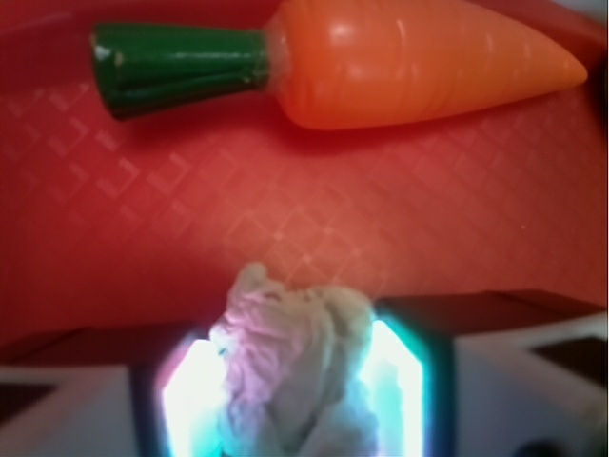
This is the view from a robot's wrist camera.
(1) Let me know the depth of the spot at pixel [378, 96]. No need to be exact.
Solution: 6 centimetres.
(2) Please report the distance between the lens and the spot at pixel [289, 102]. No need to be exact.
Solution: 6 centimetres.
(3) Point to the orange toy carrot, then give the depth in centimetres. Write "NOT_FOUND" for anything that's not in the picture.
Solution: [418, 63], 6 centimetres
